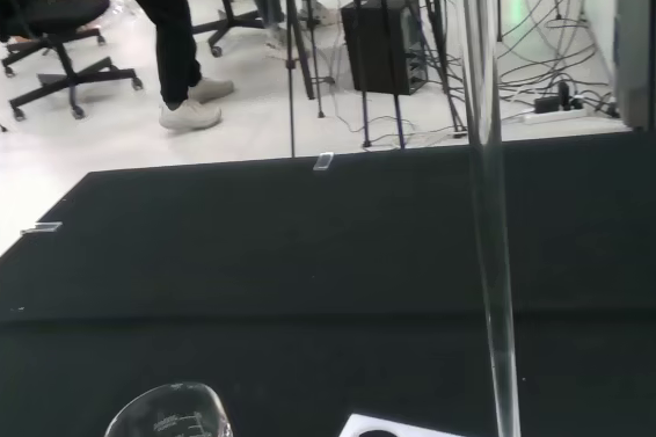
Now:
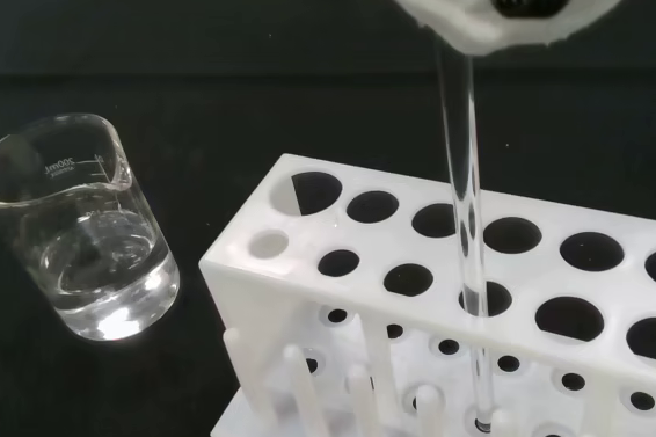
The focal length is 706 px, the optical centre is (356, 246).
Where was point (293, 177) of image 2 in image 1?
[361, 436]
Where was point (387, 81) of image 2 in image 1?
[418, 320]
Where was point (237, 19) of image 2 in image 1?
[285, 262]
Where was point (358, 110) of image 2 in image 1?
[395, 347]
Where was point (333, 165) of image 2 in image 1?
[392, 424]
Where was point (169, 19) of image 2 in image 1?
[228, 263]
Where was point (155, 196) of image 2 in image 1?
hidden
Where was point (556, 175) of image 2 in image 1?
[569, 408]
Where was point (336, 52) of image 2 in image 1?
[372, 293]
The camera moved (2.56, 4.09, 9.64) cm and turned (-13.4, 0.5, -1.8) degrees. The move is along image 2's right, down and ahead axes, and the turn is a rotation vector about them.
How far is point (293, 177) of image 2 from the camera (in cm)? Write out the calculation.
Same point in image 1: (361, 436)
Lens distortion: small
Corrected for the turn = (361, 436) rotated by (13.4, -0.5, 1.8) degrees = (352, 266)
Disparity in y = 266 − 177 = 89 px
Pixels from centre = 266 − 246 = 20 px
Depth = (focal length × move down − pixels from centre × move ahead) ÷ disparity = (706 × 4.09 − 20 × 9.64) ÷ 89 = (2887.54 − 192.8) ÷ 89 = 2694.74 ÷ 89 = 30.3 cm
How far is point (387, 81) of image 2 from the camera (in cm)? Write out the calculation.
Same point in image 1: (418, 320)
Lens distortion: small
Corrected for the turn = (418, 320) rotated by (13.4, -0.5, 1.8) degrees = (412, 156)
Disparity in y = 156 − 81 = 75 px
Pixels from centre = 156 − 246 = -90 px
Depth = (focal length × move down − pixels from centre × move ahead) ÷ disparity = (706 × 4.09 − (-90) × 9.64) ÷ 75 = (2887.54 − (-867.6)) ÷ 75 = 3755.14 ÷ 75 = 50.1 cm
